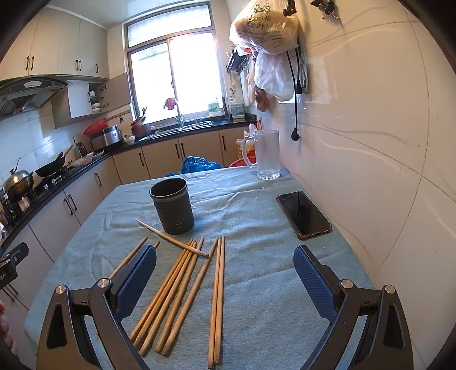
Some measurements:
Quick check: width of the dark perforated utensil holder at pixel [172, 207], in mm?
roughly 72 mm
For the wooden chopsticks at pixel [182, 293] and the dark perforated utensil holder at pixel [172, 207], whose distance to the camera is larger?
The farther one is the dark perforated utensil holder.
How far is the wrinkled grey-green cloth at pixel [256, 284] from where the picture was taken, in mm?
I'd estimate 239 mm.
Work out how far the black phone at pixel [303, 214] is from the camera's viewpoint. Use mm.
I'd say 356 mm.
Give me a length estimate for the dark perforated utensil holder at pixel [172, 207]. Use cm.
It comes to about 12.7 cm.
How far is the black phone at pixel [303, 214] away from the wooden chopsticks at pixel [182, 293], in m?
The distance is about 0.289 m.
